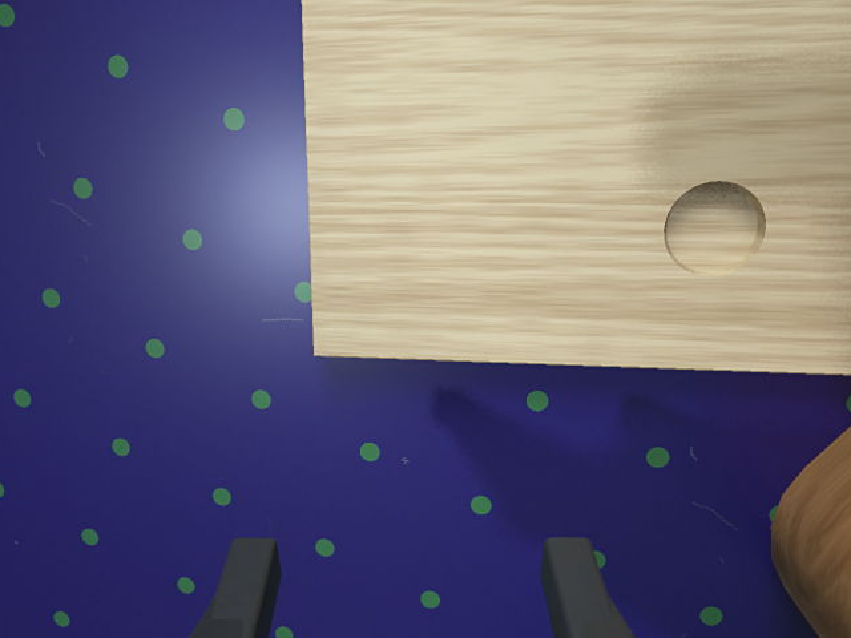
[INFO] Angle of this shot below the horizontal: 76 degrees
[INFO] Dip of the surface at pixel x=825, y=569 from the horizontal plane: 90 degrees
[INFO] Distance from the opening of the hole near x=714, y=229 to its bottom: 0.5cm
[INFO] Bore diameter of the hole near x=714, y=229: 2.4cm
